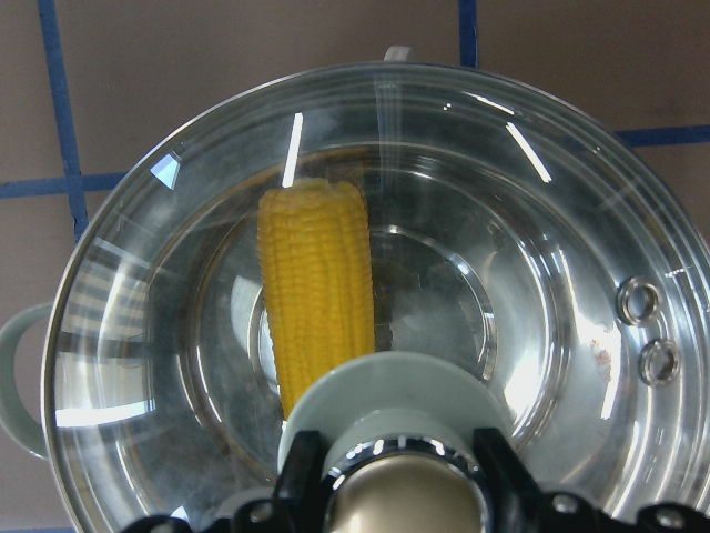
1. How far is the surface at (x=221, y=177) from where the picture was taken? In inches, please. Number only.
7.3
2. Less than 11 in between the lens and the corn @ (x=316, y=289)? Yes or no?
Yes
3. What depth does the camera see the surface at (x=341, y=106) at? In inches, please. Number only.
7.0
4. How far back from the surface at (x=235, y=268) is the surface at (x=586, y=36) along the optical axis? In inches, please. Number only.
1.9
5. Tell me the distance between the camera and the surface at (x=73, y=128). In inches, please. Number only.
12.0
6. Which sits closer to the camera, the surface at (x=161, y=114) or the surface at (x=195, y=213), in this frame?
surface at (x=195, y=213)
